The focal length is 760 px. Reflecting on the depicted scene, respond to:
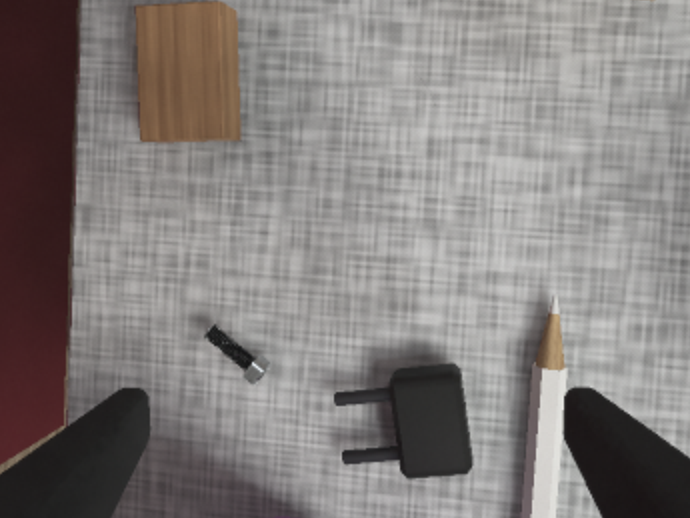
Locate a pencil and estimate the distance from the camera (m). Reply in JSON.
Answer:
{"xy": [539, 503], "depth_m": 0.239}

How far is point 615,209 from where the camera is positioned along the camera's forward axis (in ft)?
0.764

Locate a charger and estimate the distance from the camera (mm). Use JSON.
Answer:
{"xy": [421, 423], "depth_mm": 237}

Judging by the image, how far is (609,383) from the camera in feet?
0.787

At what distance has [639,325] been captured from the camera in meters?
0.236

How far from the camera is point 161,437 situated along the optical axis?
0.883 ft

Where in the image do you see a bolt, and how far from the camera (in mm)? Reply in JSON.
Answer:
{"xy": [239, 355], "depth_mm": 253}

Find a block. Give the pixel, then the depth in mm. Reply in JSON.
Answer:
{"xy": [189, 73], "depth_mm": 233}

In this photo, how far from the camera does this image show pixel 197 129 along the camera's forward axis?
235 mm

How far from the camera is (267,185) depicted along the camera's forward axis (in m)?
0.251
